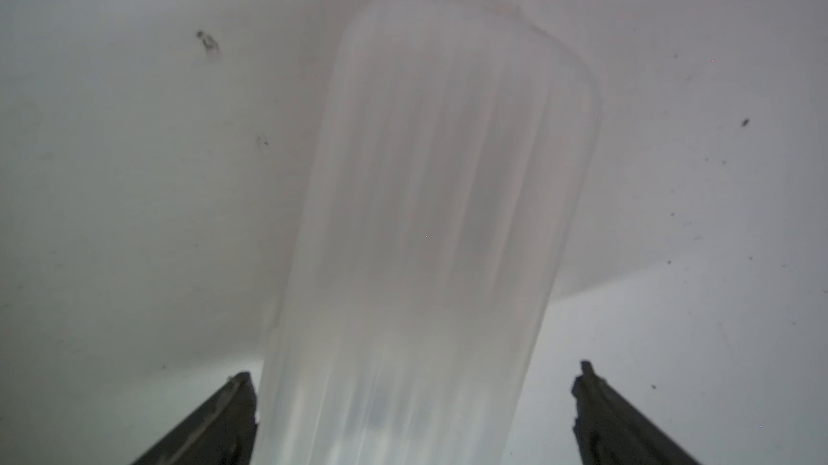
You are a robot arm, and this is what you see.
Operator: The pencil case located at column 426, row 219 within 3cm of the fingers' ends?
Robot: No.
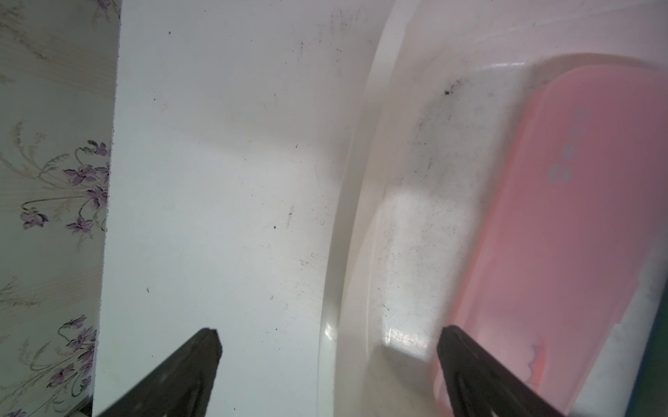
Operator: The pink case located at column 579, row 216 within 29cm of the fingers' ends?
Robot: Yes.
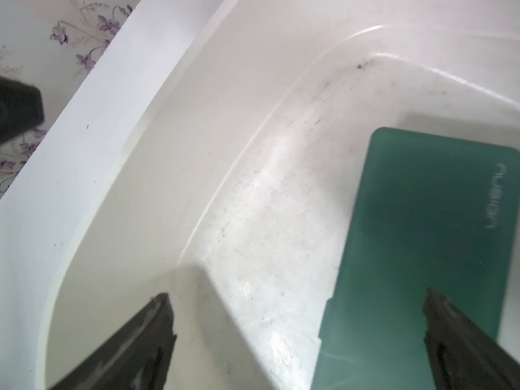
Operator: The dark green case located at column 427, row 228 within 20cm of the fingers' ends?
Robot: Yes.
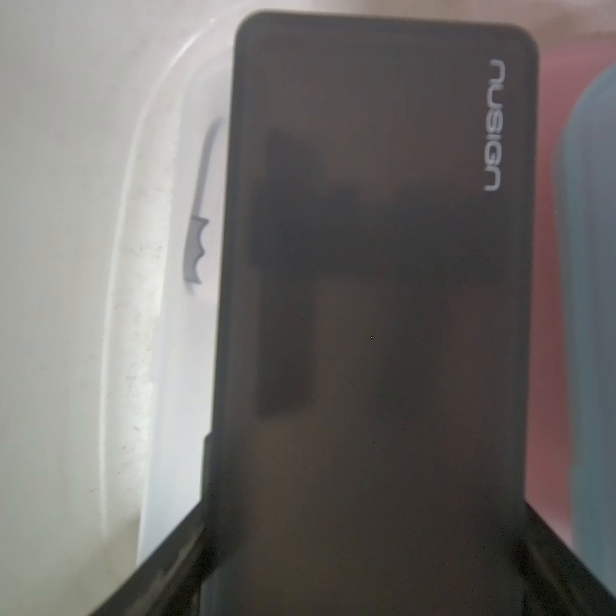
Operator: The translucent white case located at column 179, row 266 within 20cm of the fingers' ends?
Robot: Yes.
